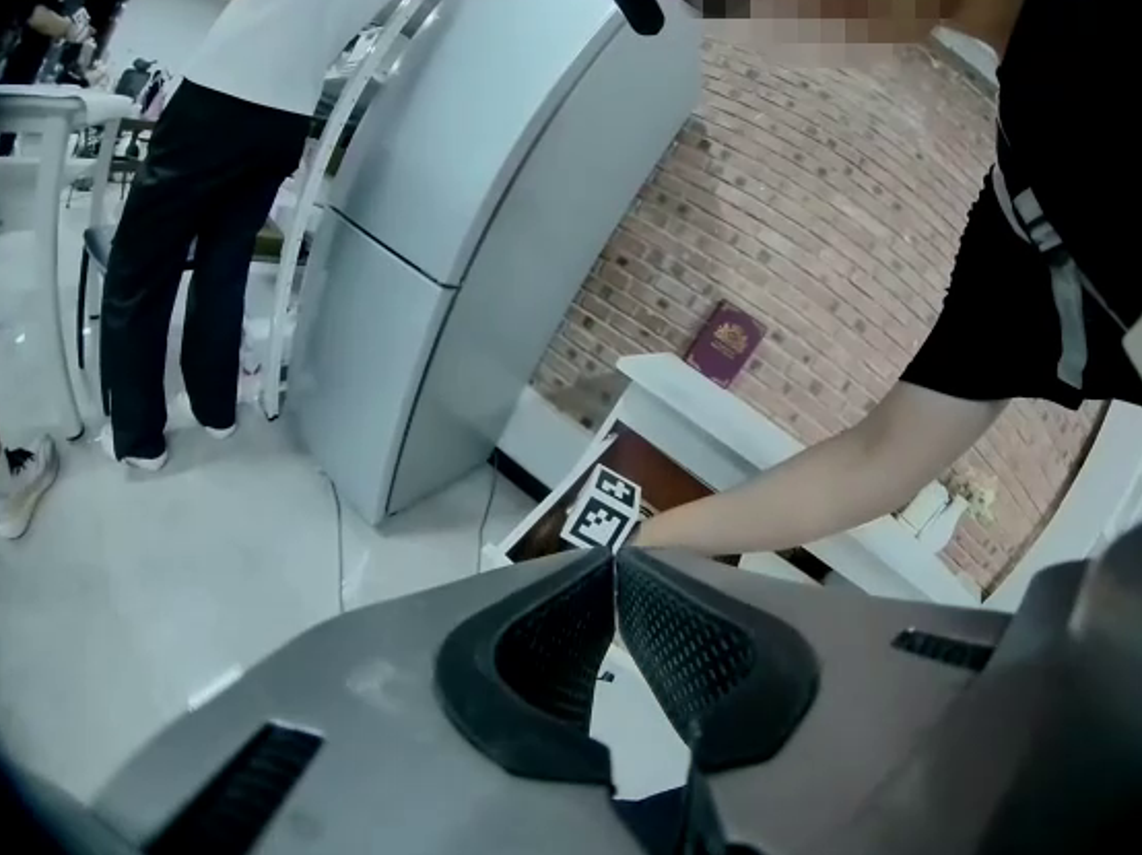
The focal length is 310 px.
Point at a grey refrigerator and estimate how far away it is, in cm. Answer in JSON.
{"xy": [458, 221], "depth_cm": 43.2}
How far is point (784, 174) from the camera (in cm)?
76.3
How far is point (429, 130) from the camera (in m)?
0.416
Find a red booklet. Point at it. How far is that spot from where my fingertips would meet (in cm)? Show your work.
Where the fingertips would meet: at (630, 540), depth ≈ 11.0 cm
Red booklet: at (724, 340), depth ≈ 86.6 cm
Forward = object depth − fingertip depth = 86.6 − 11.0 = 75.6 cm
Right of the fingertips ≈ 32.7 cm
Down from the fingertips ≈ -21.5 cm
Total distance = √(forward² + right² + down²) = √(75.6² + 32.7² + (-21.5)²) = 85.1 cm
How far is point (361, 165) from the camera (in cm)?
47.0
